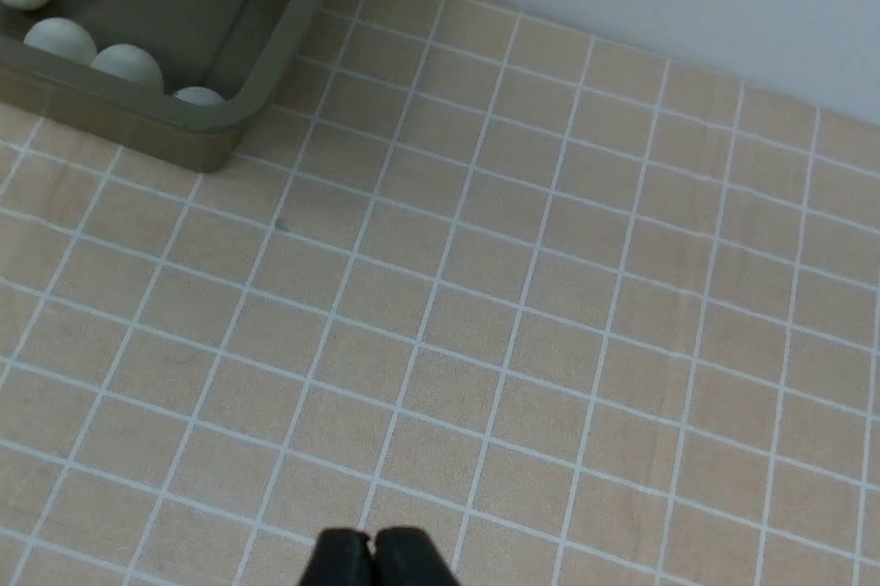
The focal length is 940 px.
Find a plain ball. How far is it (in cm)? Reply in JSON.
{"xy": [125, 60], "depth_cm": 51.1}
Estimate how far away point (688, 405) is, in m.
0.495
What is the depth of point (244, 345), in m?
0.487
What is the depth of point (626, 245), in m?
0.531
